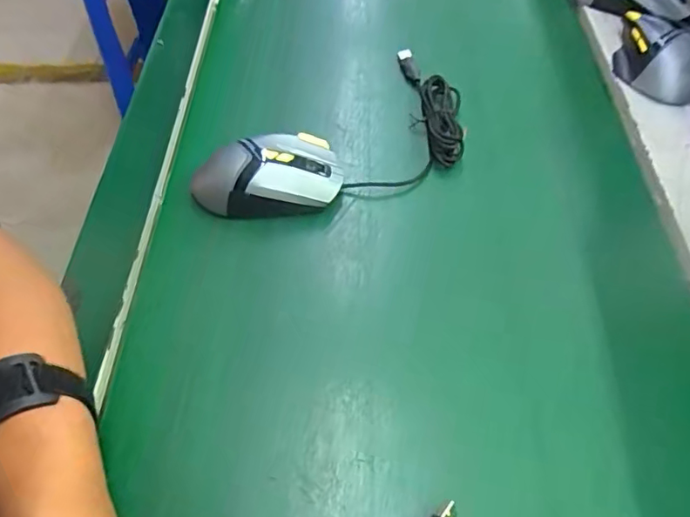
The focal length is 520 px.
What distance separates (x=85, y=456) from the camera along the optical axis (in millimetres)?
242

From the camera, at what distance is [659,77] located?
0.513m

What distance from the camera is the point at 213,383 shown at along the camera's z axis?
19.10 inches

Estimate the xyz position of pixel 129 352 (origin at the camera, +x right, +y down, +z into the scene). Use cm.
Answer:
(-20.9, 9.2, 50.0)

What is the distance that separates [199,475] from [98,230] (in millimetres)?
339

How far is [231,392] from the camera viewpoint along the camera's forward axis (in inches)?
18.88

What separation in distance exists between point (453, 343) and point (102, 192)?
0.472 m

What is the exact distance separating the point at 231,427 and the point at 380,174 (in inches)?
10.36

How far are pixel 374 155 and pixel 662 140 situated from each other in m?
0.263

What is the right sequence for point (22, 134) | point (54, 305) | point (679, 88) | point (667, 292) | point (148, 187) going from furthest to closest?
point (22, 134), point (148, 187), point (679, 88), point (667, 292), point (54, 305)

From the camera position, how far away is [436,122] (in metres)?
0.482

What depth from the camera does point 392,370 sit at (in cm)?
46.0

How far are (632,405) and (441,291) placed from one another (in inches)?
6.66

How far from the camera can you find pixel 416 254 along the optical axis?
464 millimetres

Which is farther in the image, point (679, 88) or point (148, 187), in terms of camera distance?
point (148, 187)

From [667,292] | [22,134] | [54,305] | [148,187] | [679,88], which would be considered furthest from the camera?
[22,134]

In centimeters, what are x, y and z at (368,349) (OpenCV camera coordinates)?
(2.1, 8.0, 46.5)

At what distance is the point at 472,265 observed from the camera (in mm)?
469

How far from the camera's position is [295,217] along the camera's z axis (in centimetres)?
43.8

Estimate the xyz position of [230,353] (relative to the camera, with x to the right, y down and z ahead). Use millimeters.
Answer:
(-107, 89, 485)

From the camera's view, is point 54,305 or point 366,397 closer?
point 54,305

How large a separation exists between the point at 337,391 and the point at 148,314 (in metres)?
0.200

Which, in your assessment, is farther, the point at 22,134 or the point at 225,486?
the point at 22,134
